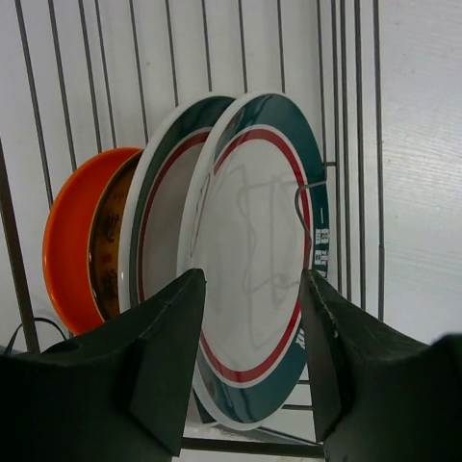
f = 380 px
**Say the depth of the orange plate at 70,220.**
223 millimeters

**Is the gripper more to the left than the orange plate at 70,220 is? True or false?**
False

